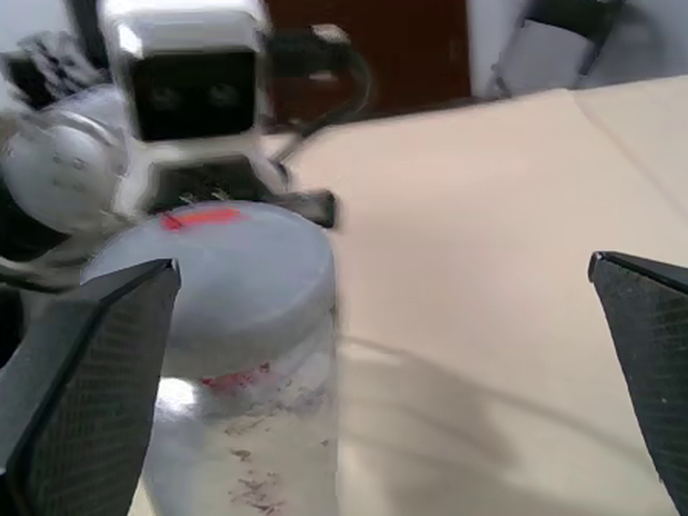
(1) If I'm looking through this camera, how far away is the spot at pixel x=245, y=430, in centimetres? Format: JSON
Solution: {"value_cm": 11.9}
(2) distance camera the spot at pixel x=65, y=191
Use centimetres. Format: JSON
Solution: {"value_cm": 27.7}
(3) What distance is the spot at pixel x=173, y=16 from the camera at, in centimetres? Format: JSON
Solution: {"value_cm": 16.5}
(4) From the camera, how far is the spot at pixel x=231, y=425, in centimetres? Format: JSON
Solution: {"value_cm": 11.8}
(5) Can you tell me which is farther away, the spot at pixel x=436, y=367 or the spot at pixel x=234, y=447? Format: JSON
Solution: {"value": "spot at pixel x=436, y=367"}
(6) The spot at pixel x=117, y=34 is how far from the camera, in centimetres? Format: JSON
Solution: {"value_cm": 16.6}
